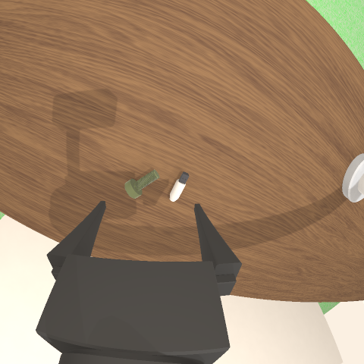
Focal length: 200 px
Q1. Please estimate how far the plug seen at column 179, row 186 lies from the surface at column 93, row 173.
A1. About 110 mm

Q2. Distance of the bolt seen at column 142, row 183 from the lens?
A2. About 228 mm

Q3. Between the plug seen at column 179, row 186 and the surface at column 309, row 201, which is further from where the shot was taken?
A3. The surface at column 309, row 201

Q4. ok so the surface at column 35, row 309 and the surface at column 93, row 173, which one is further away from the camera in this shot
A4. The surface at column 35, row 309

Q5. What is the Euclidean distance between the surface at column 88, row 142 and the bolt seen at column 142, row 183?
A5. About 81 mm

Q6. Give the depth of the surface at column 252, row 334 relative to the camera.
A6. About 664 mm

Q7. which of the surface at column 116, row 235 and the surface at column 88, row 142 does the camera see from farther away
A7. The surface at column 116, row 235

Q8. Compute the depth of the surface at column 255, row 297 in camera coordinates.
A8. About 416 mm

